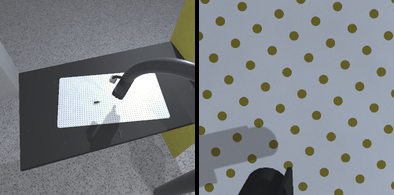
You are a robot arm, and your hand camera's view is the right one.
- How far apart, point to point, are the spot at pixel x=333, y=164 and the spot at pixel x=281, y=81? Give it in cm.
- 4.6 centimetres
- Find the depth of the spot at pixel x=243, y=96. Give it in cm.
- 15.2 centimetres
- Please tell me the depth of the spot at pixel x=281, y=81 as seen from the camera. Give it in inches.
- 5.8 inches
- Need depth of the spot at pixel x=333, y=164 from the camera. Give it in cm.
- 14.8 centimetres
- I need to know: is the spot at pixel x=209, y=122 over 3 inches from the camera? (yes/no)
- yes
